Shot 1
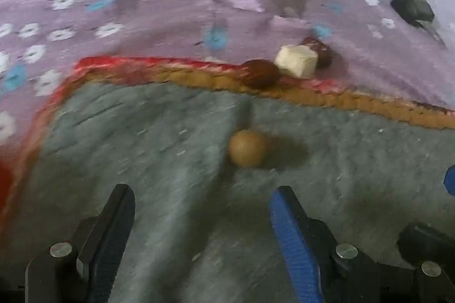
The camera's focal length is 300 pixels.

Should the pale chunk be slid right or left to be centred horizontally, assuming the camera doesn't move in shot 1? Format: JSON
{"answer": "left"}
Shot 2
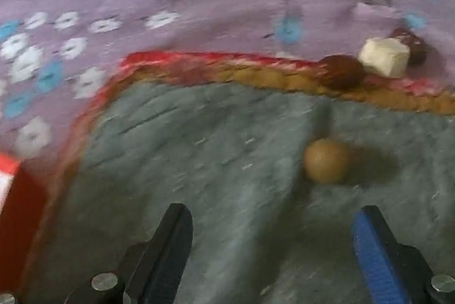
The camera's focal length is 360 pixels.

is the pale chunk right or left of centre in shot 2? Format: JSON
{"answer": "right"}
